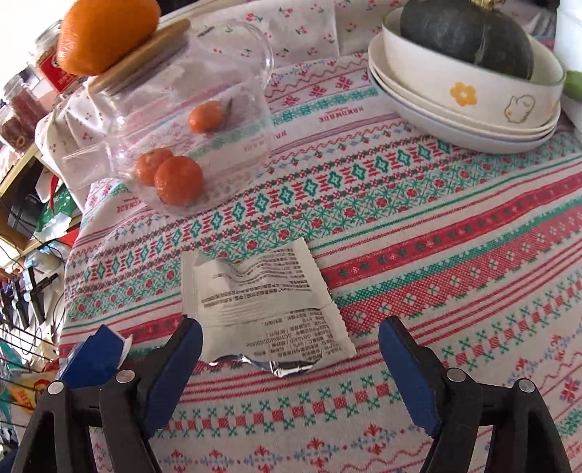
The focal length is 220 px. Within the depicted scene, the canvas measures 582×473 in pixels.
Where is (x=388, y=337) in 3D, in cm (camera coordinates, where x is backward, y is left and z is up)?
(-10.2, -4.1, -4.0)

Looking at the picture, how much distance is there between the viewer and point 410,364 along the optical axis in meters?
0.080

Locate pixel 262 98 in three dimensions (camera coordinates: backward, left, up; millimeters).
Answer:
(-216, 28, 135)

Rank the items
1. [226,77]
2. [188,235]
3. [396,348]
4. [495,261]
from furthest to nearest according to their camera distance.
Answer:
[226,77] > [188,235] > [495,261] > [396,348]

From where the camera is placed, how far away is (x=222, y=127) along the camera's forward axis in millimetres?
219

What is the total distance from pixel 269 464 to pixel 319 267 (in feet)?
0.379

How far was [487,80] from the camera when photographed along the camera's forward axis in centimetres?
9.7

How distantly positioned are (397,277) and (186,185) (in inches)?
6.76

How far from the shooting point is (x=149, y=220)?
0.688 ft

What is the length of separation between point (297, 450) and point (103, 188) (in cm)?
32.7

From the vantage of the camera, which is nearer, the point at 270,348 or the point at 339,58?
the point at 270,348

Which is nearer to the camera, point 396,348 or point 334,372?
point 396,348

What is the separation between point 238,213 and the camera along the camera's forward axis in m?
0.182

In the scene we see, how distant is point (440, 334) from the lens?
0.368 ft

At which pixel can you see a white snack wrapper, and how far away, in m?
[262,302], 0.140 m

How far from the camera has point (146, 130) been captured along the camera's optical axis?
17.2 centimetres

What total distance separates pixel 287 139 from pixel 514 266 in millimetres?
193

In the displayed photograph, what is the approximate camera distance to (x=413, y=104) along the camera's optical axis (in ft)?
0.462
